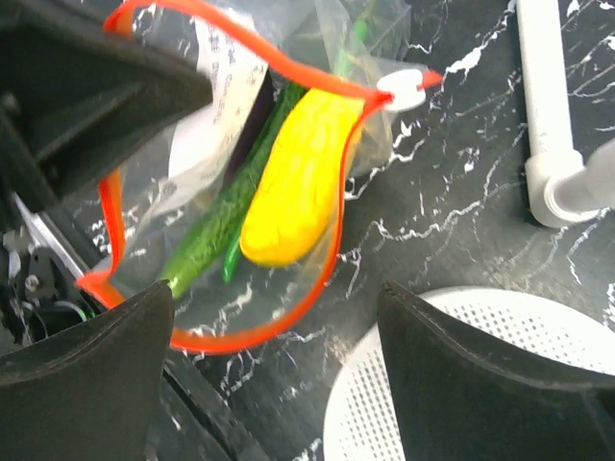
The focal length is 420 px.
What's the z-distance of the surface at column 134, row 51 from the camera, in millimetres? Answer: roughly 136 millimetres
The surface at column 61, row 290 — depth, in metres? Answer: roughly 0.410 metres
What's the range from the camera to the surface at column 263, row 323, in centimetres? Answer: roughly 35.6 centimetres
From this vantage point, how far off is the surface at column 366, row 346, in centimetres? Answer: roughly 26.9 centimetres
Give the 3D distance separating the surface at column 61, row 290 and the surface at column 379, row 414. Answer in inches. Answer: roughly 13.2 inches
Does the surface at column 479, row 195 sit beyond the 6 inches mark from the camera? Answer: yes
